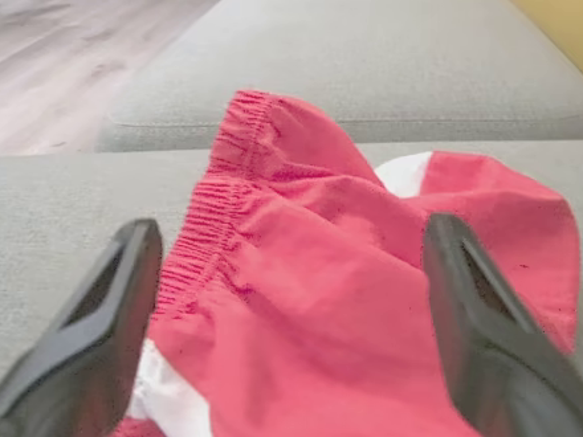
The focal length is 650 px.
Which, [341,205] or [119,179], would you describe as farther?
[119,179]

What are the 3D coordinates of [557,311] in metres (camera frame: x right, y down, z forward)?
(0.098, 0.034, 0.243)

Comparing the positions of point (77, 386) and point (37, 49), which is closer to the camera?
point (77, 386)

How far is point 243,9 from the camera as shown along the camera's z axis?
1013 millimetres

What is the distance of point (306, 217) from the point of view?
218 millimetres

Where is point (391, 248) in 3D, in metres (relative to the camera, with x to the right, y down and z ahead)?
(0.035, 0.010, 0.232)

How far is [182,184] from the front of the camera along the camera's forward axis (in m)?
0.420

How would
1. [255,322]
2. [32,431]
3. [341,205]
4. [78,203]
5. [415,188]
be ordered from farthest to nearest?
[78,203], [415,188], [341,205], [255,322], [32,431]

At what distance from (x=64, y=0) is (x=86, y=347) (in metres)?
3.771

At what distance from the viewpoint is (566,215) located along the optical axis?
10.68 inches

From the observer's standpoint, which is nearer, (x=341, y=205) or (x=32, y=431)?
(x=32, y=431)

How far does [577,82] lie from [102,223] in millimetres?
541

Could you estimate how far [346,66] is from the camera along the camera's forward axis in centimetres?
71.6

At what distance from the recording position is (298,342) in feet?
0.646

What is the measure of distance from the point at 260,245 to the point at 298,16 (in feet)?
2.459

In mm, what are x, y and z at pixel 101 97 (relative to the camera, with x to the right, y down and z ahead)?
(-558, -355, 1888)

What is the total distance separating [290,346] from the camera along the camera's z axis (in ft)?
0.645

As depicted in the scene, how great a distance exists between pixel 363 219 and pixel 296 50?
0.562 m

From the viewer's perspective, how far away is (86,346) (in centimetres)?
8.5

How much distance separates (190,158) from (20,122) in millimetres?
1411

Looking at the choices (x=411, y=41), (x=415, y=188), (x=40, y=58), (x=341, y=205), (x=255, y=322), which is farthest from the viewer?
(x=40, y=58)

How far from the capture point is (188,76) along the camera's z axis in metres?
0.739
